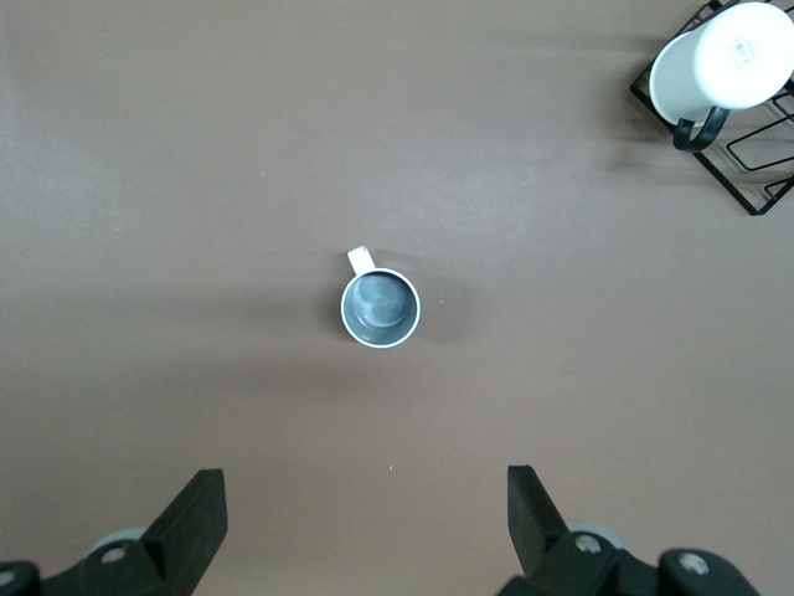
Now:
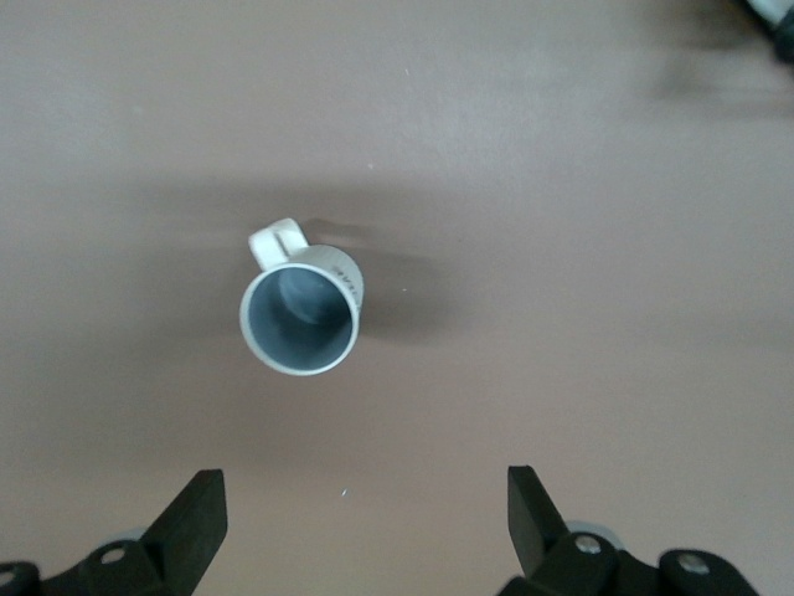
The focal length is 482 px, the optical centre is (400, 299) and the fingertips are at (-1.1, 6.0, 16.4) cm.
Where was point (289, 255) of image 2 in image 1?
[373, 264]
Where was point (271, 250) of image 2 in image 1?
[362, 259]
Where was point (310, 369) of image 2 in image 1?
[383, 343]
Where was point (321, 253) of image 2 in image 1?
[390, 268]
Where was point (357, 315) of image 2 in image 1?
[420, 307]
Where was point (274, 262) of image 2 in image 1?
[365, 268]
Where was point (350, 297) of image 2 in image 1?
[416, 291]
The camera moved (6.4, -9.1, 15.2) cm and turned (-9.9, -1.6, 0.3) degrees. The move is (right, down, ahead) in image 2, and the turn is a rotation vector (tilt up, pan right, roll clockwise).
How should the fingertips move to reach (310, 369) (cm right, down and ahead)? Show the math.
Same point in image 1: (383, 343)
Lens distortion: small
Corrected for the turn = (383, 343) rotated by (9.9, 1.6, -0.3) degrees = (397, 260)
Disparity in y = 260 - 369 = -109 px
Pixels from centre = 260 - 299 = -39 px
Depth = (focal length × move down - pixels from centre × move ahead) / disparity = (482 × (-9.1) - (-39) × 15.2) / (-109) = (-4386.2 - (-592.8)) / (-109) = -3793.4 / (-109) = 34.8 cm
Right of the camera = (x - centre x) × depth / focal length = (310 - 400) × 34.8 / 482 = -6.5 cm
Down from the camera = (y - centre y) × depth / focal length = (369 - 299) × 34.8 / 482 = 5.1 cm
From the fingertips = (right, down, depth) - fingertips = (-6.5, 5.1, 34.8) - (-1.1, 6.0, 16.4) = (-5.4, -0.9, 18.4) cm
Between the fingers? no
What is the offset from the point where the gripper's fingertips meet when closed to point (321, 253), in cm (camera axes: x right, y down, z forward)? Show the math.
Same point in image 1: (390, 268)
Lens distortion: small
Corrected for the turn = (390, 268) rotated by (9.9, 1.6, -0.3) degrees = (403, 183)
Disparity in x = 403 - 321 = 82 px
Pixels from centre = 403 - 400 = 3 px
Depth = (focal length × move right - pixels from centre × move ahead) / disparity = (482 × 6.4 - 3 × 15.2) / 82 = (3084.8 - 45.6) / 82 = 3039.2 / 82 = 37.1 cm
Right of the camera = (x - centre x) × depth / focal length = (321 - 400) × 37.1 / 482 = -6.1 cm
Down from the camera = (y - centre y) × depth / focal length = (253 - 299) × 37.1 / 482 = -3.5 cm
From the fingertips = (right, down, depth) - fingertips = (-6.1, -3.5, 37.1) - (-1.1, 6.0, 16.4) = (-5.0, -9.5, 20.7) cm
Between the fingers? no
